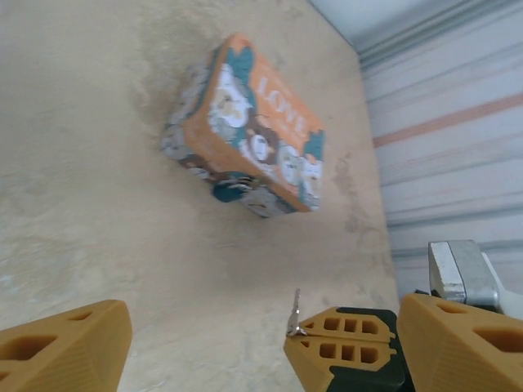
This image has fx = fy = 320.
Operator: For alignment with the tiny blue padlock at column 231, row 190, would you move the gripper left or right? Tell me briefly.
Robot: Should be left.
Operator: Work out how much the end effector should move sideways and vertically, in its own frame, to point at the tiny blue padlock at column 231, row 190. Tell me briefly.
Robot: You'd move 3.0 centimeters left and 7.2 centimeters down.
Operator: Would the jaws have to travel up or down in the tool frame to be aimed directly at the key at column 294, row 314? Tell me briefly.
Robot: The gripper should go down.
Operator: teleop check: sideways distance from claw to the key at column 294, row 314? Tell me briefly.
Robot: 2.3 centimeters right, roughly.
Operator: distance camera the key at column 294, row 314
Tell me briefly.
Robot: Its depth is about 21.5 centimeters.
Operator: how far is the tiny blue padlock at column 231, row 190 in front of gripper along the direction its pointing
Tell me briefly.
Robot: 23.3 centimeters ahead.
